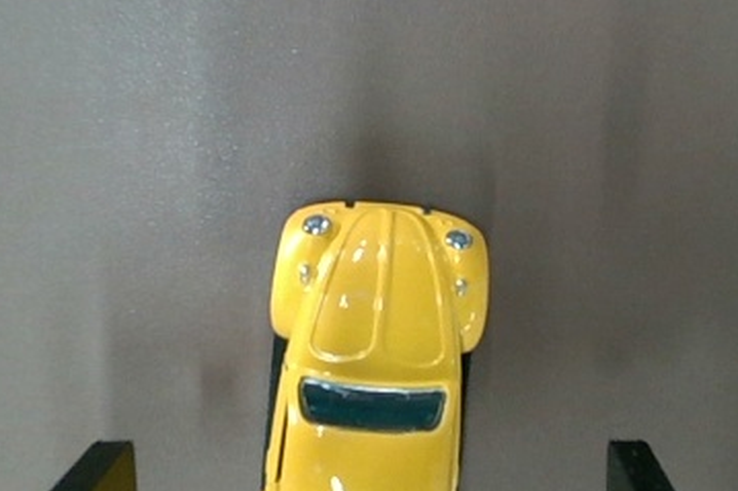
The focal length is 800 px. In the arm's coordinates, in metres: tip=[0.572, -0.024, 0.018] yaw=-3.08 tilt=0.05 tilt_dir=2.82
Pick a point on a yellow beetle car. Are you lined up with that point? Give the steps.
Yellow beetle car: at (369, 424)
Spot straight below the gripper: (373, 455)
Offset right in the picture ≈ 0.000 m
Offset up in the picture ≈ 0.011 m
Picture right, in the arm's axes = (cos(yaw), sin(yaw)) = (cos(-3.08), sin(-3.08)) = (-0.998, -0.062)
Picture up, in the arm's axes = (-sin(yaw), cos(yaw)) = (0.062, -0.998)
Move = offset right * picture right + offset up * picture up = 0.000 * (-0.998, -0.062) + 0.011 * (0.062, -0.998) = (0.001, -0.011) m
New position = tip + move = (0.572, -0.024) + (0.001, -0.011) = (0.573, -0.035) m
Distance to move = sqrt(0.001^2 + (-0.011)^2) = 0.011 m
Lined up (within 0.02 m)? 0.011 < 0.02, so yes
